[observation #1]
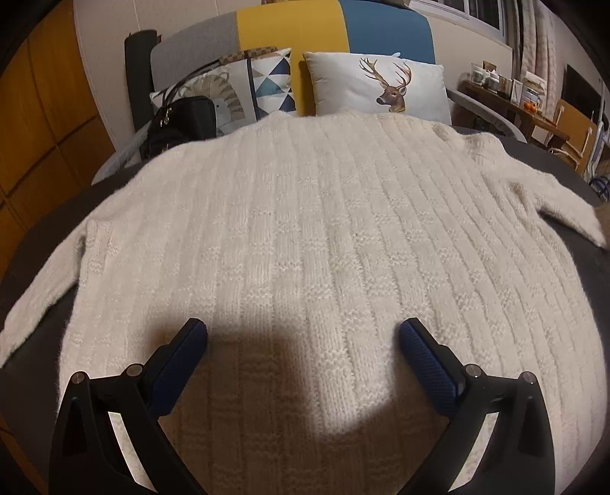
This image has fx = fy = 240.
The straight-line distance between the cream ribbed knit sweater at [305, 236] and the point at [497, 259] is 0.143 metres.
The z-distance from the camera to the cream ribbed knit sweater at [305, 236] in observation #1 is 0.154 metres.
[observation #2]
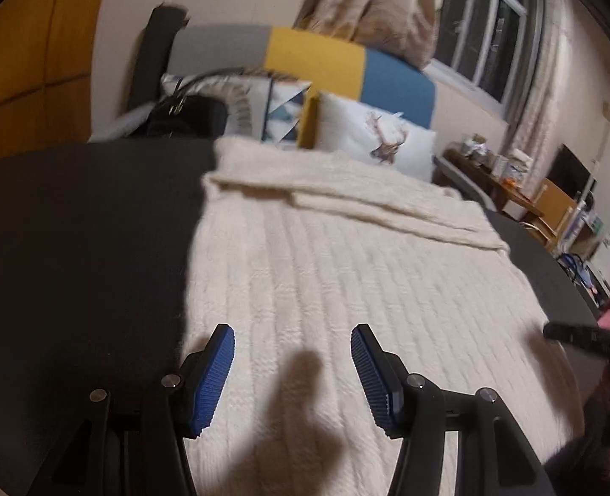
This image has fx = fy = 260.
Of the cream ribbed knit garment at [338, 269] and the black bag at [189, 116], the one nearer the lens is the cream ribbed knit garment.
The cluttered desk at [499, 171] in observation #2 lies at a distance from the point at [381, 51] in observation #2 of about 0.881 metres.
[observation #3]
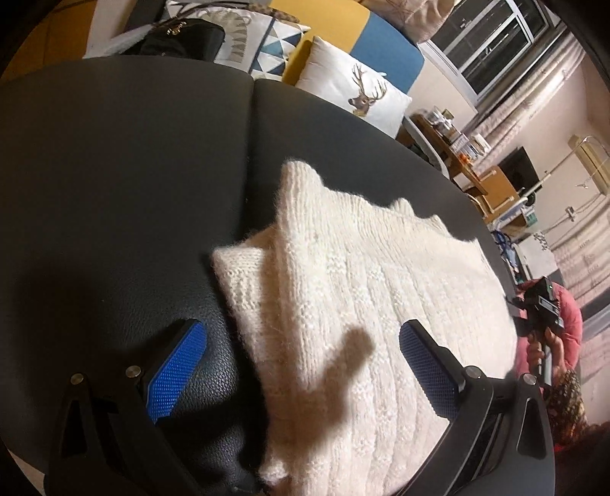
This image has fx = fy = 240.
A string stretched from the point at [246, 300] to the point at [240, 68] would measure 0.786 metres.
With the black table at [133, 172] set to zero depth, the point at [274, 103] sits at 0.154 metres.
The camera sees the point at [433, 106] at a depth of 1.129 metres.
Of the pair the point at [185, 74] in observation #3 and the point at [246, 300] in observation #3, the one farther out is the point at [185, 74] in observation #3.
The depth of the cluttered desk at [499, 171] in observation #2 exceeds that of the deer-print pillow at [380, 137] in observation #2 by 0.262 metres.
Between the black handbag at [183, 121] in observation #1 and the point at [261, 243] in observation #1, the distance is 0.613 metres.
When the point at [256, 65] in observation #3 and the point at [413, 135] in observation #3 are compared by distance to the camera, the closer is the point at [256, 65] in observation #3.
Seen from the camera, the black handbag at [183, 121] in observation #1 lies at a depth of 0.533 metres.
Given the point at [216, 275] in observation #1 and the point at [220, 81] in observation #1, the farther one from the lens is the point at [220, 81] in observation #1.
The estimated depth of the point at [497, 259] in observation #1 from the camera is 0.127 metres.
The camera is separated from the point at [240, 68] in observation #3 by 0.565 metres.
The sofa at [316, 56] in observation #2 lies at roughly 0.806 metres from the camera.
